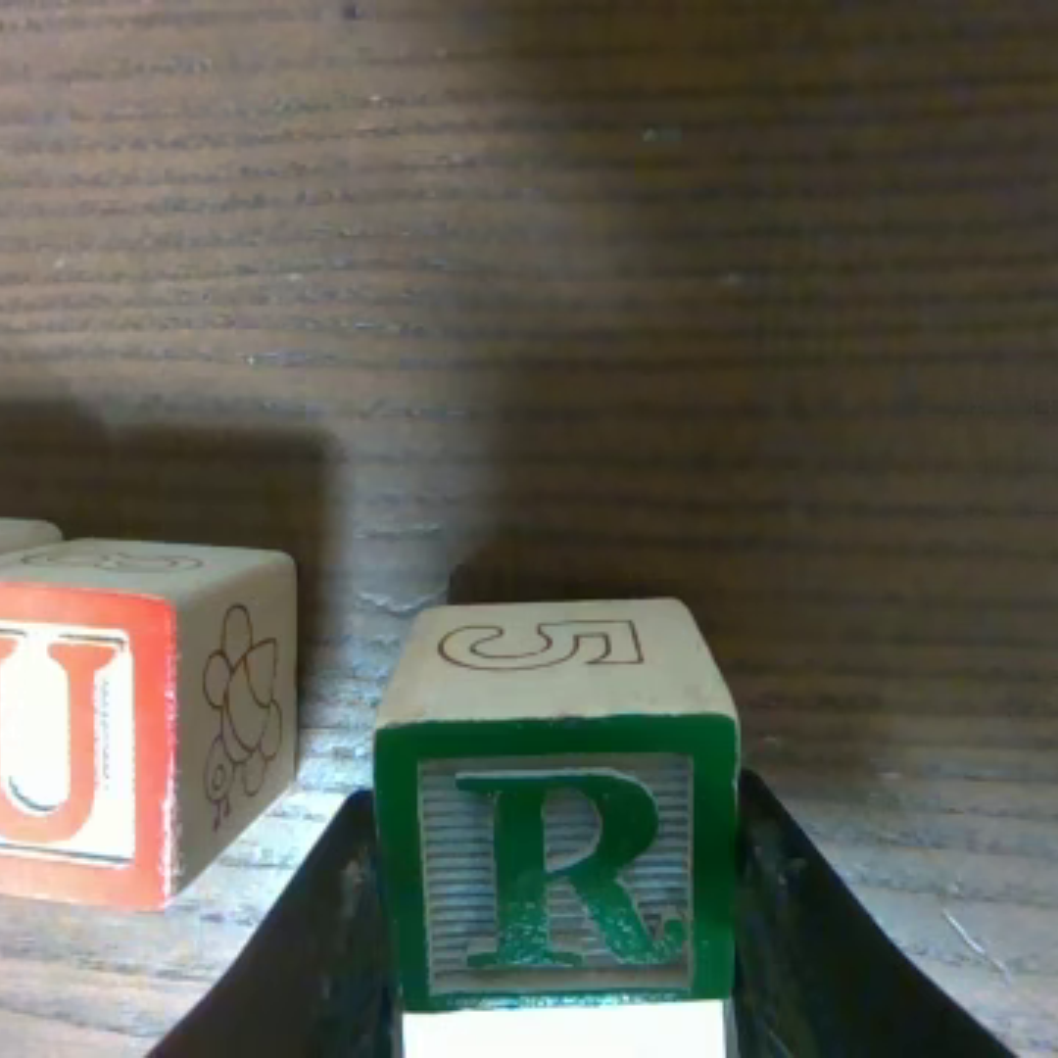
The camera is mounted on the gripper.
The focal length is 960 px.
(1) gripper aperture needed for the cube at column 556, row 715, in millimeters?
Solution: My estimate is 29 millimeters.
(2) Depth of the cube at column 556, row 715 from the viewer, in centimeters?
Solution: Roughly 7.8 centimeters from the viewpoint.
